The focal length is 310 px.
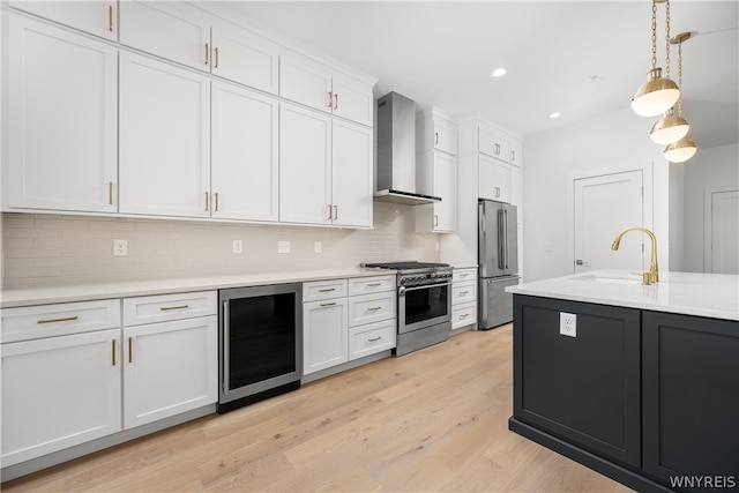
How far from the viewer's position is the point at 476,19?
95.3 inches

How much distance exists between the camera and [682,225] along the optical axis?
5.60 metres

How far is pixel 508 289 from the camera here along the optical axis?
6.31ft

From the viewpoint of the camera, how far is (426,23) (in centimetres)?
249

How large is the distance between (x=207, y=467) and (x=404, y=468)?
3.41ft

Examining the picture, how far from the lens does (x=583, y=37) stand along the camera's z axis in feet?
8.63

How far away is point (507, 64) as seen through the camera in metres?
3.05

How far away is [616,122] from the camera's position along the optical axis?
4.18 metres

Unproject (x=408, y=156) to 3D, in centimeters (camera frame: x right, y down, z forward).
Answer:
(46, -107, 372)

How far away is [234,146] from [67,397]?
5.98 feet

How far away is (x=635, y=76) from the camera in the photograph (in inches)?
129

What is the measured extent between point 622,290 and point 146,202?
9.78 ft

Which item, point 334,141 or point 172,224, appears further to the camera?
point 334,141

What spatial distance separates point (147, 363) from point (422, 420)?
1737mm

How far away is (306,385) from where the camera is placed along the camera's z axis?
103 inches

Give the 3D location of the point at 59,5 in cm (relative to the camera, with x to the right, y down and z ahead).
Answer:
(-174, -136, 176)

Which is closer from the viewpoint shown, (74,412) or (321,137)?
(74,412)

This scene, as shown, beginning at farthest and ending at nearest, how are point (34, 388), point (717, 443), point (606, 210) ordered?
point (606, 210) → point (34, 388) → point (717, 443)

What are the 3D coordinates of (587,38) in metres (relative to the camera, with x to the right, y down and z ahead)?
(1.84, -1.75, 2.65)

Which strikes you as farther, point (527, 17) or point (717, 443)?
point (527, 17)

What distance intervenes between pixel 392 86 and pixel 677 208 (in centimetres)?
511

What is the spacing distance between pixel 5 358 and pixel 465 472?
7.53 feet

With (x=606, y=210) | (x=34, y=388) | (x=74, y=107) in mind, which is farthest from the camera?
(x=606, y=210)
